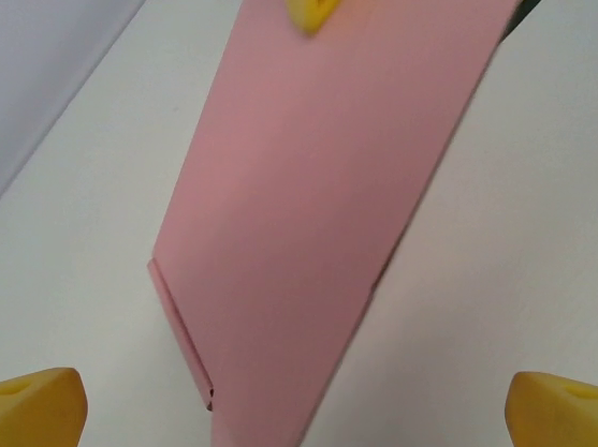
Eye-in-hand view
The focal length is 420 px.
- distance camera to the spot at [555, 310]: 18.3 cm
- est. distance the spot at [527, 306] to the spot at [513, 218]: 4.4 cm
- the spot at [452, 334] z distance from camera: 20.0 cm
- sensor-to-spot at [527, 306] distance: 19.0 cm
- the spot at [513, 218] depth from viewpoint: 20.8 cm
